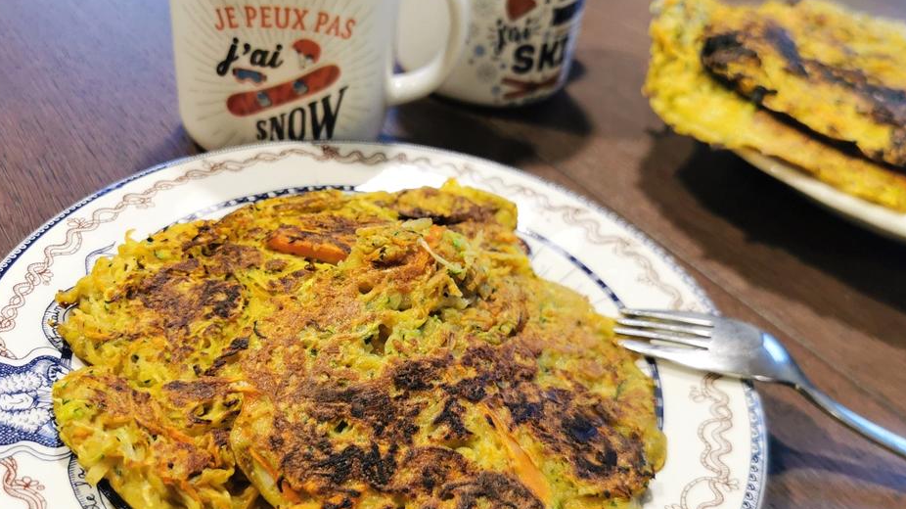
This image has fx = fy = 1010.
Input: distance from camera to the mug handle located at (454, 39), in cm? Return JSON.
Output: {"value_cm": 38.5}
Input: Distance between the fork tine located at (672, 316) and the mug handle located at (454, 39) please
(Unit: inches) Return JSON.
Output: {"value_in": 5.4}
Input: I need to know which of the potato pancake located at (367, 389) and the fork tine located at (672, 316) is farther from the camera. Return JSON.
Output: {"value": "fork tine"}
